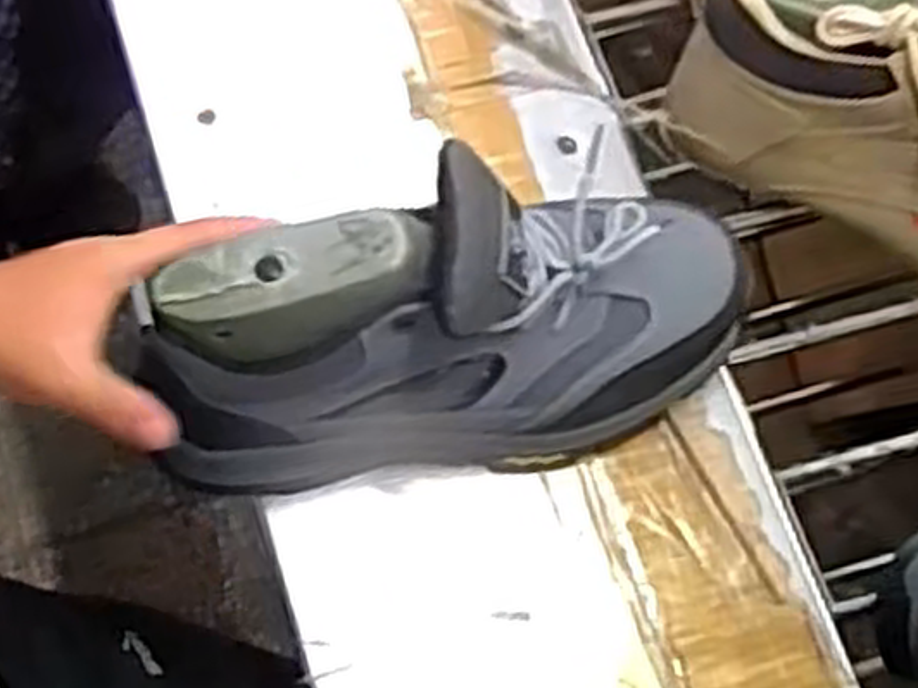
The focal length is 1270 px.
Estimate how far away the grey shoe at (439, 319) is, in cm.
55.0
